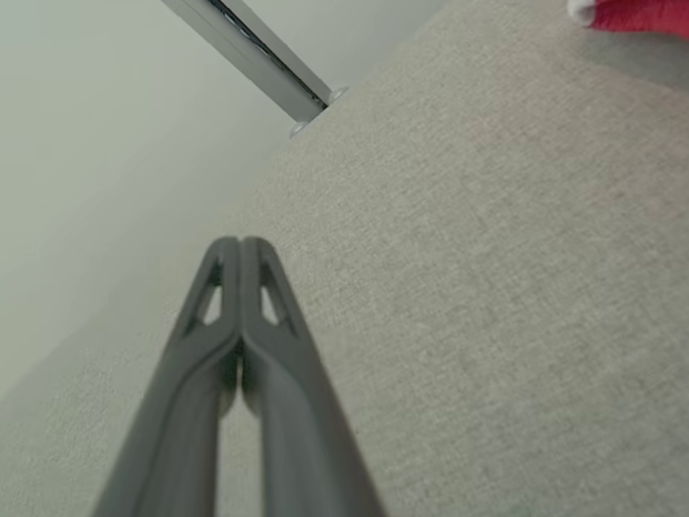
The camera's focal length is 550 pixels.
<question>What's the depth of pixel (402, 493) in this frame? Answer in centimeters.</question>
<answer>about 19.8 centimetres</answer>
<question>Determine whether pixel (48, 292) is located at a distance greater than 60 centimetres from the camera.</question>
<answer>yep</answer>
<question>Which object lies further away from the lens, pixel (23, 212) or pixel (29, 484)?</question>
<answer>pixel (23, 212)</answer>
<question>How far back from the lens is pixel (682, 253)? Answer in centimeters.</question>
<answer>about 18.4 centimetres</answer>
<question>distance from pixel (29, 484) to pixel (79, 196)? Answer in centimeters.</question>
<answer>about 48.5 centimetres</answer>
